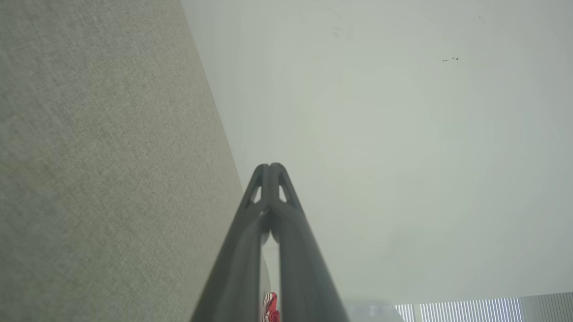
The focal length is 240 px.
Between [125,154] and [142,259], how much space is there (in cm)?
8.5

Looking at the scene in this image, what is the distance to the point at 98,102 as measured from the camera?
0.531 feet

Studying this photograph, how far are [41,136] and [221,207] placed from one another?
0.229m

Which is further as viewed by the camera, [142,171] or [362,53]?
[362,53]

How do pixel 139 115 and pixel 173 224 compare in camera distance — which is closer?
pixel 139 115

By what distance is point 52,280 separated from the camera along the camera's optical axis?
0.127m

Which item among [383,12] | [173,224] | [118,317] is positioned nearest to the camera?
[118,317]

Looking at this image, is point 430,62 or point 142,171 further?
point 430,62

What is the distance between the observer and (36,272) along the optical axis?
0.390ft

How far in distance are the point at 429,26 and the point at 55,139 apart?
60.7 cm

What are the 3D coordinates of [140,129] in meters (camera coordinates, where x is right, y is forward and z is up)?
(-0.125, 0.200, 0.027)

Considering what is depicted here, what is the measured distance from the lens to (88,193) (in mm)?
150

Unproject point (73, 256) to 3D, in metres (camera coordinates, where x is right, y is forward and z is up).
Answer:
(-0.128, 0.138, -0.058)

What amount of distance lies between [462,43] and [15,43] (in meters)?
0.660

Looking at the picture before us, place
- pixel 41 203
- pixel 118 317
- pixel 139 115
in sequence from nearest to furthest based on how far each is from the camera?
pixel 41 203 < pixel 118 317 < pixel 139 115

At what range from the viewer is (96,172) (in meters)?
0.157

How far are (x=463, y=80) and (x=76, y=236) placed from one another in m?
0.686

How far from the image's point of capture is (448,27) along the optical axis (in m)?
0.476

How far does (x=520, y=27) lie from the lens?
0.473 metres

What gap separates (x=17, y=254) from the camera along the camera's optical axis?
0.111m

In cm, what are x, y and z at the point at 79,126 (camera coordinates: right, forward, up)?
(-13.3, 14.7, 2.2)

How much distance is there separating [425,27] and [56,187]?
61.1 cm

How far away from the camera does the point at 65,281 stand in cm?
13.3
